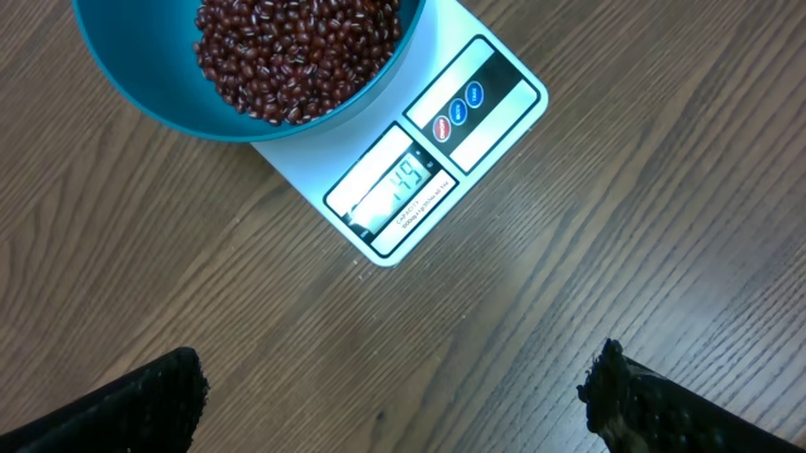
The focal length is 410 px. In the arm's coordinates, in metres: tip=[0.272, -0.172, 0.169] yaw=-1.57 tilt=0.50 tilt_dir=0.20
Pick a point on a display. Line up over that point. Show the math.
Display: pixel (409, 175)
Where the gripper would land: (432, 288)
Gap right in the image ~ -0.013 m
Gap up in the image ~ 0.071 m
Image right, in the arm's axes = (cos(yaw), sin(yaw)) = (cos(-1.57), sin(-1.57)) = (0.001, -1.000)
Image up, in the arm's axes = (-sin(yaw), cos(yaw)) = (1.000, 0.001)
Move = gap right * image right + gap up * image up = -0.013 * (0.001, -1.000) + 0.071 * (1.000, 0.001) = (0.071, 0.013) m
Target = tip + move = (0.272, -0.172) + (0.071, 0.013) = (0.343, -0.159) m
Length of the move = sqrt(0.071**2 + 0.013**2) = 0.072 m
Lined up before the move (within 0.02 m)? 0.072 >= 0.02, so no
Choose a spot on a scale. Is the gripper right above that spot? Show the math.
Scale: pixel (384, 169)
Where the gripper would land: (432, 288)
Gap right in the image ~ -0.029 m
Gap up in the image ~ 0.075 m
Image right, in the arm's axes = (cos(yaw), sin(yaw)) = (cos(-1.57), sin(-1.57)) = (0.001, -1.000)
Image up, in the arm's axes = (-sin(yaw), cos(yaw)) = (1.000, 0.001)
Move = gap right * image right + gap up * image up = -0.029 * (0.001, -1.000) + 0.075 * (1.000, 0.001) = (0.075, 0.029) m
Target = tip + move = (0.272, -0.172) + (0.075, 0.029) = (0.347, -0.143) m
Length of the move = sqrt(0.075**2 + 0.029**2) = 0.080 m
Lined up (within 0.02 m)? 0.080 >= 0.02, so no
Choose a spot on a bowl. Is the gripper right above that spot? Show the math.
Bowl: pixel (141, 33)
Where the gripper would land: (432, 288)
Gap right in the image ~ -0.152 m
Gap up in the image ~ 0.139 m
Image right, in the arm's axes = (cos(yaw), sin(yaw)) = (cos(-1.57), sin(-1.57)) = (0.001, -1.000)
Image up, in the arm's axes = (-sin(yaw), cos(yaw)) = (1.000, 0.001)
Move = gap right * image right + gap up * image up = -0.152 * (0.001, -1.000) + 0.139 * (1.000, 0.001) = (0.139, 0.152) m
Target = tip + move = (0.272, -0.172) + (0.139, 0.152) = (0.411, -0.020) m
Length of the move = sqrt(0.139**2 + 0.152**2) = 0.206 m
Lined up (within 0.02 m)? 0.206 >= 0.02, so no
